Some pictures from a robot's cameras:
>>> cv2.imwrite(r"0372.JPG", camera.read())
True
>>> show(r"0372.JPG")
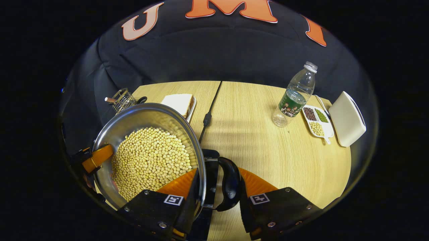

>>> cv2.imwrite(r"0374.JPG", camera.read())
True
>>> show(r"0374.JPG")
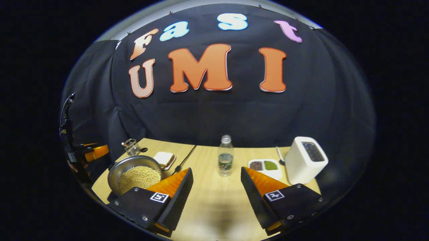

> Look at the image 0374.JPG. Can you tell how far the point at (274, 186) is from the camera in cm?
Around 8.4 cm.
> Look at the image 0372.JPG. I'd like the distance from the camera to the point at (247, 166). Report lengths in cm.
Roughly 22.1 cm.
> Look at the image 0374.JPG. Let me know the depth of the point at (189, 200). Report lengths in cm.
About 31.1 cm.
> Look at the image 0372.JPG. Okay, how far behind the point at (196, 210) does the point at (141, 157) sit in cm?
Estimated 10.6 cm.
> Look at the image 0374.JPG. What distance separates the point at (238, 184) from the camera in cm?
About 37.2 cm.
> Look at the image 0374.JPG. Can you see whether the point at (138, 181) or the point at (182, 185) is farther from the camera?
I'd go with the point at (138, 181).
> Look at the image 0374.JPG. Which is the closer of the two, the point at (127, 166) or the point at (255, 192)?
The point at (255, 192) is closest.
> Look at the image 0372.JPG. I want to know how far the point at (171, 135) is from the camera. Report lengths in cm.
Approximately 21.7 cm.
